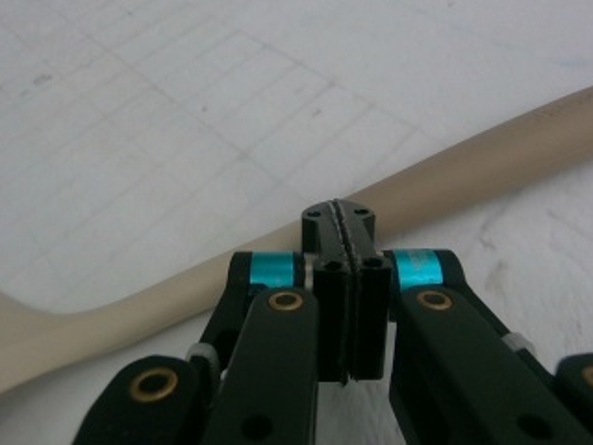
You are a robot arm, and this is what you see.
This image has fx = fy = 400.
what is distance of the spot at (579, 54) to the camera
(in centimetres) Answer in JSON.
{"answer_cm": 15.2}
What's the 3D distance the spot at (290, 97) to the spot at (579, 54), in centimetres? Answer in JSON.
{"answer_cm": 11.0}
Let me know the depth of the spot at (353, 171). (in centimetres) Answer in JSON.
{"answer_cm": 13.3}
The spot at (514, 84) or the spot at (408, 325), farther from camera? Answer in JSON.
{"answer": "spot at (514, 84)"}
Range to the spot at (414, 394), in centimetres? Answer in JSON.
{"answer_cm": 6.6}
So how far away from us is the spot at (290, 97) in this picture, in centimetres? Answer in JSON.
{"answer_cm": 15.5}
Give the depth of the spot at (86, 351) relative to the camera. (in centimetres) Answer in JSON.
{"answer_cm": 9.3}
Distance of the spot at (353, 171) relative to the spot at (408, 325), in centimetres? Answer in JSON.
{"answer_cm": 7.5}
